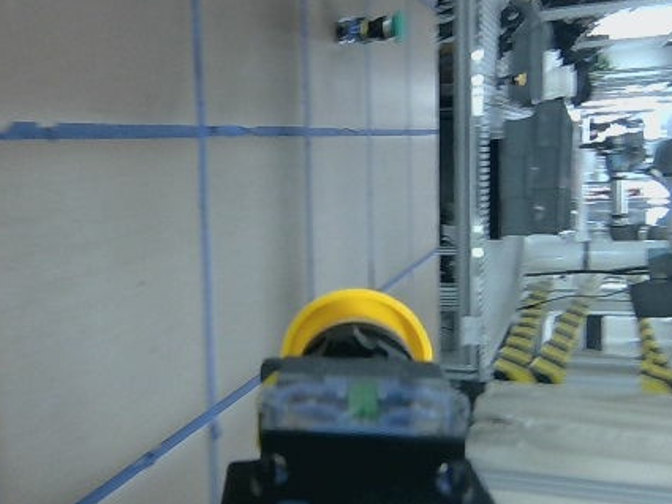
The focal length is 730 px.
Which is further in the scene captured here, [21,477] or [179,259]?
[179,259]

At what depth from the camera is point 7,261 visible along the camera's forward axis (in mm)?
498

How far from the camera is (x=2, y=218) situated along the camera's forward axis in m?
0.491

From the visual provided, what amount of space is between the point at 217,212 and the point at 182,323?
0.119 meters

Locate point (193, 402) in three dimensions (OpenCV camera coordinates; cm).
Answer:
(-14.2, 15.0, 72.8)

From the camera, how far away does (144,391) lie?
66.1cm

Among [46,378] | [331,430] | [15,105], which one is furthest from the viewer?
[46,378]

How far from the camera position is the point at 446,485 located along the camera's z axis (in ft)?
0.425

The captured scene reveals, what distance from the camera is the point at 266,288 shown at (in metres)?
0.837

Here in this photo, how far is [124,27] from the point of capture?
603mm

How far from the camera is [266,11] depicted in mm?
827

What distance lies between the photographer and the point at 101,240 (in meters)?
0.600

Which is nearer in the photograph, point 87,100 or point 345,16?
point 87,100

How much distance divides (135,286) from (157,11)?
0.247 metres

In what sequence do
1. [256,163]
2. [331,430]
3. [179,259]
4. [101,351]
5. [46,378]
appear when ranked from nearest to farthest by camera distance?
[331,430] < [46,378] < [101,351] < [179,259] < [256,163]

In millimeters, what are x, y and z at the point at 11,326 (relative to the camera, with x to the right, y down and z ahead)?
(-228, 52, 503)

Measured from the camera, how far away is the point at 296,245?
90.0 centimetres

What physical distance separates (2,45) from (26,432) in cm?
27.4

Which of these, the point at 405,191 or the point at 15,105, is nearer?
the point at 15,105

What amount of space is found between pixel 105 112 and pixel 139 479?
12.80 inches

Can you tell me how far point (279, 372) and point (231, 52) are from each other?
66.9 cm

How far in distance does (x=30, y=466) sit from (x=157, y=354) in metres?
0.174

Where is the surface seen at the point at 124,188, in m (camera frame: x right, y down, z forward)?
(-0.184, -0.055, 0.625)
